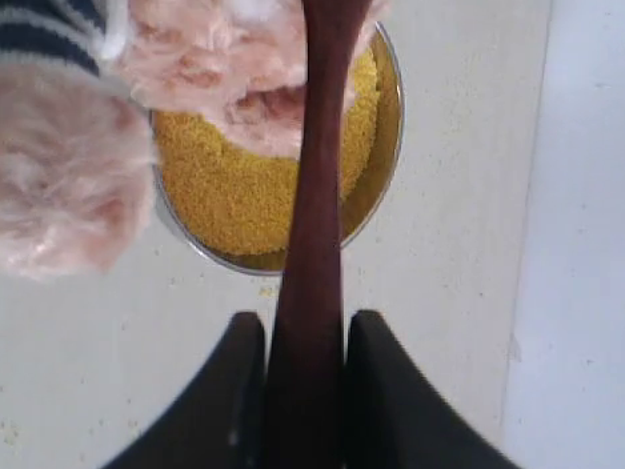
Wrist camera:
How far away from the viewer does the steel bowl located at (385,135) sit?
33.9 cm
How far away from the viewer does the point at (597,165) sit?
48.8 cm
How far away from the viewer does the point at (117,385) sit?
33.5 cm
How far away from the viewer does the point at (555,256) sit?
52.3 cm
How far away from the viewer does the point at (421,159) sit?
44.4 cm
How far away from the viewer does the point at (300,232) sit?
10.4 cm
